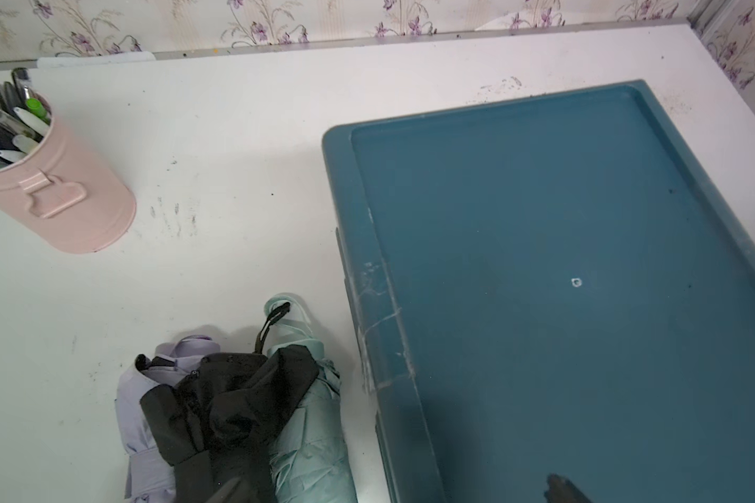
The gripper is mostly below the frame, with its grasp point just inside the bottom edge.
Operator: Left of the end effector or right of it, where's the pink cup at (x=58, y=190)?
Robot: left
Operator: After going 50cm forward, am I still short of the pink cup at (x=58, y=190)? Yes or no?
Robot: No
